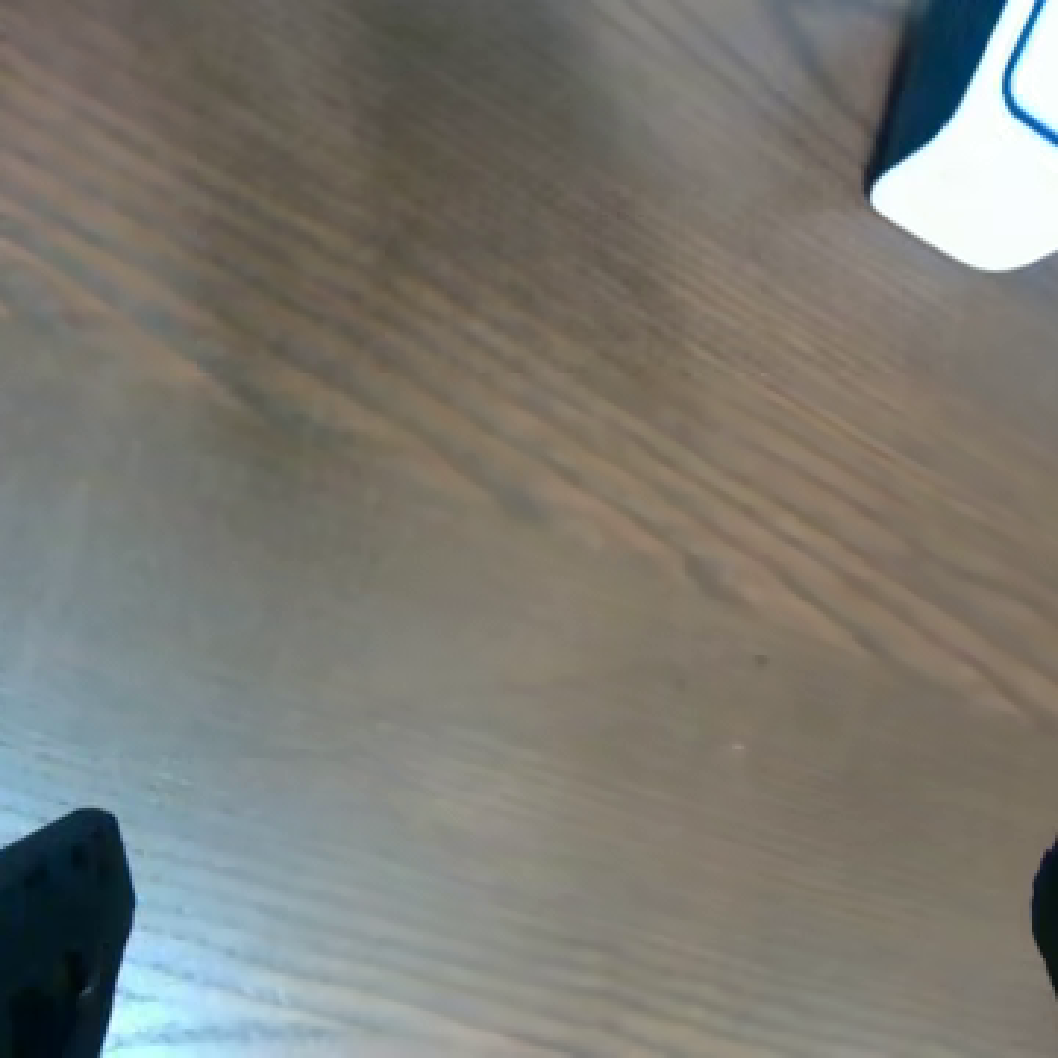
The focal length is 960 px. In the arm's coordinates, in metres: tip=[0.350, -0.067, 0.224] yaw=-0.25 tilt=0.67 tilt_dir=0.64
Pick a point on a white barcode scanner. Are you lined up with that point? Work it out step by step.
White barcode scanner: pixel (1030, 89)
Spot straight below the gripper: (245, 664)
Gap right in the picture ~ 0.262 m
Gap up in the picture ~ 0.214 m
Picture right, in the arm's axes = (cos(yaw), sin(yaw)) = (cos(-0.25), sin(-0.25)) = (0.969, -0.247)
Picture up, in the arm's axes = (-sin(yaw), cos(yaw)) = (0.247, 0.969)
Move = gap right * picture right + gap up * picture up = 0.262 * (0.969, -0.247) + 0.214 * (0.247, 0.969) = (0.307, 0.143) m
Target = tip + move = (0.350, -0.067) + (0.307, 0.143) = (0.657, 0.076) m
Length of the move = sqrt(0.307**2 + 0.143**2) = 0.339 m
Lined up (within 0.02 m)? 0.339 >= 0.02, so no
